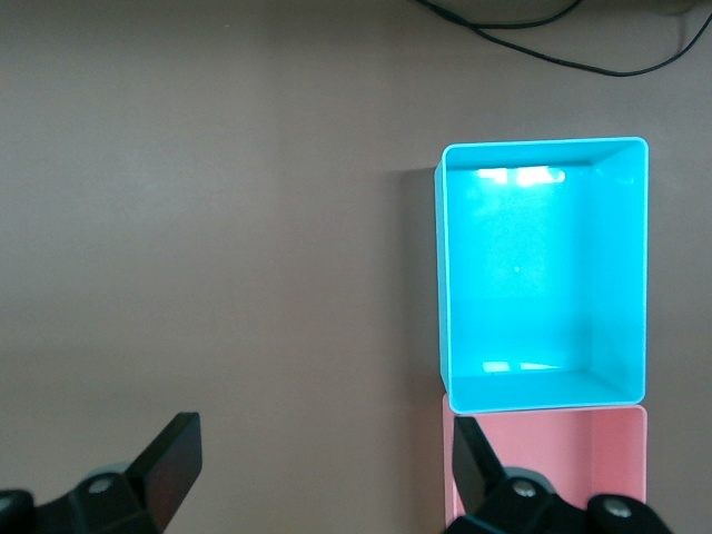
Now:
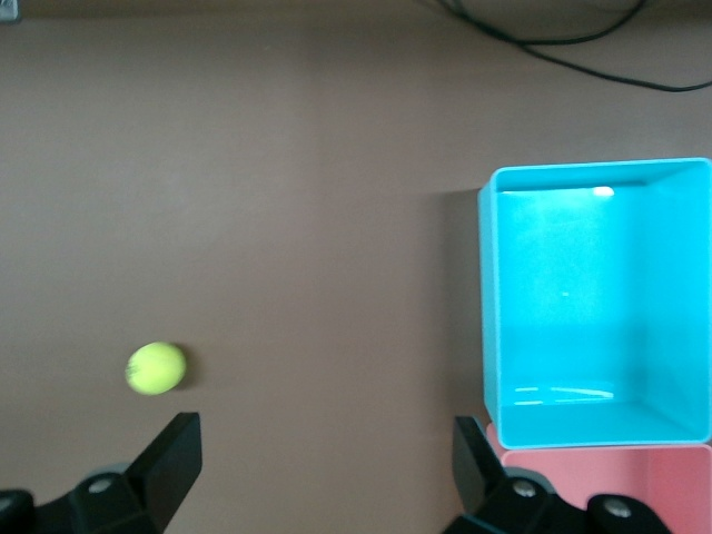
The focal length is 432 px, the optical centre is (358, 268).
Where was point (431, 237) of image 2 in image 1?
[388, 214]
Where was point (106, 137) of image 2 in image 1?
[63, 113]
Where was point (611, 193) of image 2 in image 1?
[558, 172]
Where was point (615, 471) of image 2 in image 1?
[561, 430]
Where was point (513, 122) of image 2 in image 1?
[467, 103]
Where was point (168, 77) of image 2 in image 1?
[126, 53]
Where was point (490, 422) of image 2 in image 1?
[445, 392]
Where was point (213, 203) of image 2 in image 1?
[173, 180]
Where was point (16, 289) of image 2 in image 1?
out of view
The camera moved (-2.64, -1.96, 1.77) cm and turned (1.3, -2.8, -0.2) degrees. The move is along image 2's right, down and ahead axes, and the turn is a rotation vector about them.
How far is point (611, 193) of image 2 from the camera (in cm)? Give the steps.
Same point in image 1: (558, 172)
Lens distortion: small
Corrected for the turn = (558, 172) rotated by (-1.3, 2.8, 0.2) degrees = (584, 181)
Shift in x = 584 - 611 = -27 px
Pixels from centre = 584 - 358 = 226 px
Depth = (focal length * move right - pixels from centre * move ahead) / shift = (432 * (-2.64) - 226 * 1.77) / (-27) = (-1140.48 - 400.02) / (-27) = -1540.5 / (-27) = 57.1 cm
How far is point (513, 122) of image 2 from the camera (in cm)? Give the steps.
Same point in image 1: (467, 103)
Lens distortion: small
Corrected for the turn = (467, 103) rotated by (-1.3, 2.8, 0.2) degrees = (489, 112)
Shift in x = 489 - 513 = -24 px
Pixels from centre = 489 - 358 = 131 px
Depth = (focal length * move right - pixels from centre * move ahead) / shift = (432 * (-2.64) - 131 * 1.77) / (-24) = (-1140.48 - 231.87) / (-24) = -1372.35 / (-24) = 57.2 cm
